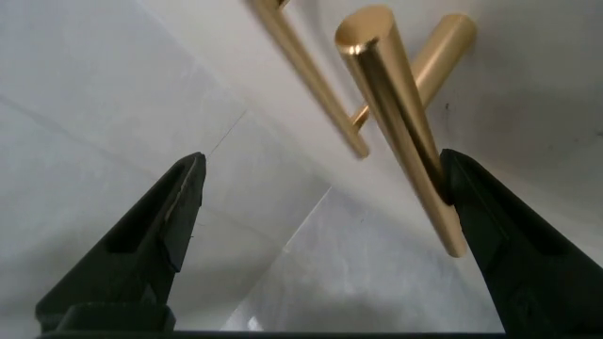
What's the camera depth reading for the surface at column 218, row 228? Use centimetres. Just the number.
73.7
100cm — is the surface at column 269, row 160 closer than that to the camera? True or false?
true
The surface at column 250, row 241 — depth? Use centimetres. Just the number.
81.9
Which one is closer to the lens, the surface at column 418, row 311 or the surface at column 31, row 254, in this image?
surface at column 31, row 254
